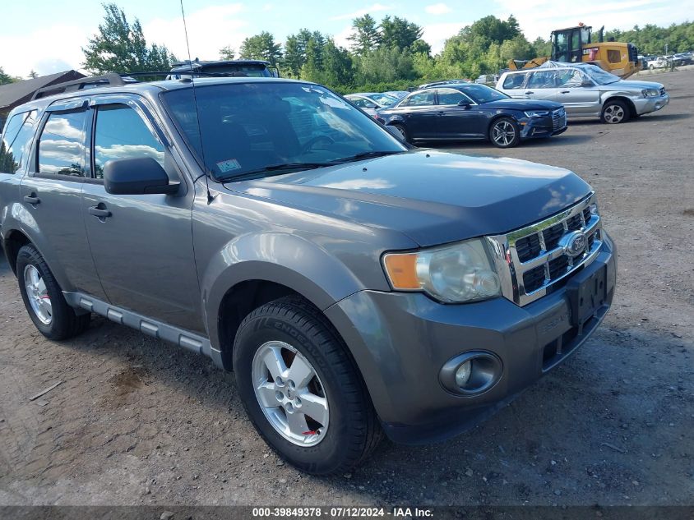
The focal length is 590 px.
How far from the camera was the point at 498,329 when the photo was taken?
226cm

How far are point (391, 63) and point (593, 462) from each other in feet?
242

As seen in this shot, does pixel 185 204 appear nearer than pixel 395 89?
Yes

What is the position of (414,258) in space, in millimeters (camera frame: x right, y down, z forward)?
(259, -6, 2266)

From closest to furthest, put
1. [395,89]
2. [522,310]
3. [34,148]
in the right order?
[522,310], [34,148], [395,89]

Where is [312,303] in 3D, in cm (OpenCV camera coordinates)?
(-15, 19, 253)

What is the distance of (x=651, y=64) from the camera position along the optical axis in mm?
70588

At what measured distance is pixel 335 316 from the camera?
93.6 inches

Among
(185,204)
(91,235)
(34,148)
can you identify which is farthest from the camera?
(34,148)

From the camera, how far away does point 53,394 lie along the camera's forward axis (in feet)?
12.8

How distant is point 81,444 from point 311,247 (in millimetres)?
1888

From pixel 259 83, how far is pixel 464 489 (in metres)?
2.67

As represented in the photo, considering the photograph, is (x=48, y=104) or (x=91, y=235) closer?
(x=91, y=235)

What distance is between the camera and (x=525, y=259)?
8.03ft

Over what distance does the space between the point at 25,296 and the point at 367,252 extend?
3801 mm

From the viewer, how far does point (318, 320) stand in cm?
252

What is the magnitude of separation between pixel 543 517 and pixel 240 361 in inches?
59.9

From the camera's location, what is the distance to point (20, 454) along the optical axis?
323cm

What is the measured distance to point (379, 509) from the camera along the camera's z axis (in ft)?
8.48

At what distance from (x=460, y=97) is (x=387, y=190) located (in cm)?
1287

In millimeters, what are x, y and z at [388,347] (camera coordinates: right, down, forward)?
(160, 337, 2268)

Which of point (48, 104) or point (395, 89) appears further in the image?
point (395, 89)

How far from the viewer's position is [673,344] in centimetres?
377
